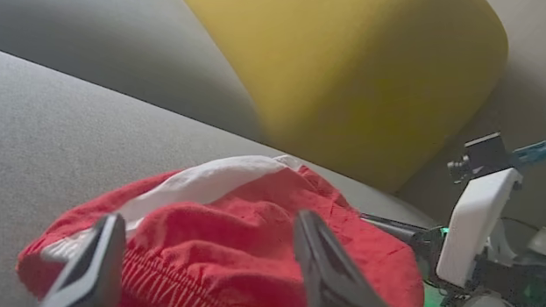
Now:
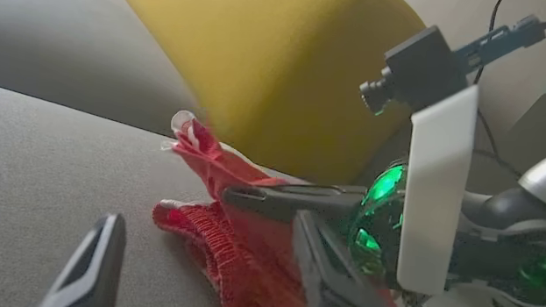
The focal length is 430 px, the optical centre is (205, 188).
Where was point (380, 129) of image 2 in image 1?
[442, 131]
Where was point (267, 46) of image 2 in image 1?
[328, 36]
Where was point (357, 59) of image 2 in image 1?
[426, 54]
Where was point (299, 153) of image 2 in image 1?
[354, 153]
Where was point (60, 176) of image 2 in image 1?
[134, 175]
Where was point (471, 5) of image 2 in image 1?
out of view
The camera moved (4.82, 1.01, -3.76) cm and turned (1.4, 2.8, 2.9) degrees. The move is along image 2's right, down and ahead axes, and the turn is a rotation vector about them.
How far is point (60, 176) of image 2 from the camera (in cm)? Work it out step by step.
Match in image 1: (134, 175)
Lens distortion: small
Corrected for the turn = (134, 175) rotated by (-1.4, -2.8, -2.9) degrees = (112, 190)
Parallax in x = 112 - 60 = 52 px
Pixels from centre = 112 - 205 = -93 px
Depth = (focal length * move right - pixels from centre * move ahead) / parallax = (430 * 4.82 - (-93) * (-3.76)) / 52 = (2072.6 - 349.68) / 52 = 1722.92 / 52 = 33.1 cm
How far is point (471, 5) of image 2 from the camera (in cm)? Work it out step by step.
Match in image 1: out of view, so can't triangulate
Depth by eye ~ 81.9 cm
